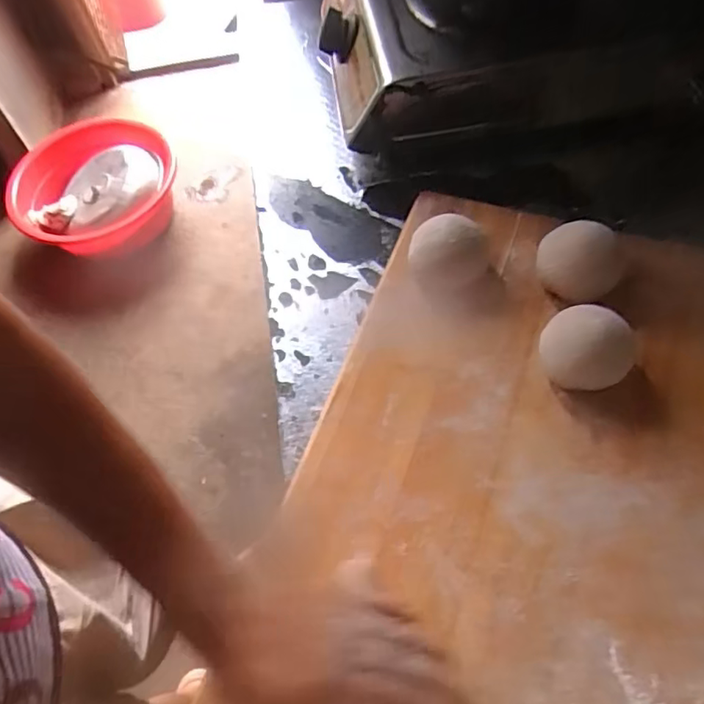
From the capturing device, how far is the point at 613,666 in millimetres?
374

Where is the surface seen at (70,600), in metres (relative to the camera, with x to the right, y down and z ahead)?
(-0.210, 0.185, 0.427)

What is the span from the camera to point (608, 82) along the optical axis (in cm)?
59.7

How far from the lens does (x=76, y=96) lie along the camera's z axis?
2.04 metres

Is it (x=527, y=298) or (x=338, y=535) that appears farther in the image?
(x=527, y=298)

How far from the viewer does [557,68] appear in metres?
0.58

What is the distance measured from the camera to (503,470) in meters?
0.45

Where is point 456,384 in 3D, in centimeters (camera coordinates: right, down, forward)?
(8.9, 2.8, 48.4)

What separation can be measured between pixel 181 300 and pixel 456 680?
1360 millimetres

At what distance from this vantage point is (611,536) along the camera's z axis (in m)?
0.41

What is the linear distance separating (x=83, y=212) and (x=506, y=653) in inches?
62.45

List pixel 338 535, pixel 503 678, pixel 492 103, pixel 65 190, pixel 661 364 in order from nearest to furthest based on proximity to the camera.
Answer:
pixel 503 678
pixel 338 535
pixel 661 364
pixel 492 103
pixel 65 190

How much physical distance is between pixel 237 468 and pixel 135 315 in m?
0.52

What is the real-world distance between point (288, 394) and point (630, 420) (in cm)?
28.9

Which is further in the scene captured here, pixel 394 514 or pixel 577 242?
pixel 577 242

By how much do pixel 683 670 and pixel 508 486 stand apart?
0.16m

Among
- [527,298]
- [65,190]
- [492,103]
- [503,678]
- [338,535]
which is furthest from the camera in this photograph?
[65,190]

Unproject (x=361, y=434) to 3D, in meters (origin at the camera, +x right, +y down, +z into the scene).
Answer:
(0.008, 0.068, 0.466)

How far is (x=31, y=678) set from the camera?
0.32 metres

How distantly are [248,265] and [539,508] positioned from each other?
1.28 metres

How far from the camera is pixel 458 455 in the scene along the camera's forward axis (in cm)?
45.3

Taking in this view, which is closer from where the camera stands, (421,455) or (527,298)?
(421,455)

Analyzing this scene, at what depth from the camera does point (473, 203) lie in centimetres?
59.2
